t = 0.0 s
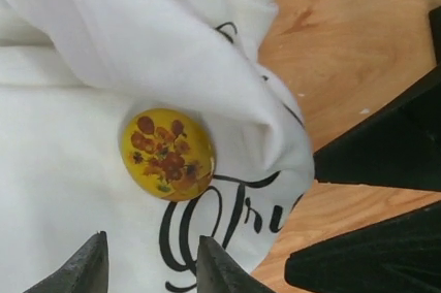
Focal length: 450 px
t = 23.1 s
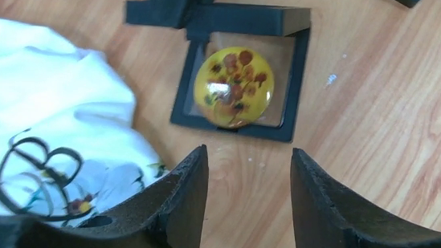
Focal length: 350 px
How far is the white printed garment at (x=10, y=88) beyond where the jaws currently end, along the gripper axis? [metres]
about 0.054 meters
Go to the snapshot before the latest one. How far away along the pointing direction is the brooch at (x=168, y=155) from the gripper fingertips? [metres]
about 0.053 meters
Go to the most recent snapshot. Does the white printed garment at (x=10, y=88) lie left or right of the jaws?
left
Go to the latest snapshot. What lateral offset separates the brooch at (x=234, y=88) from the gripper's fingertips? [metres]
left: 0.008 meters
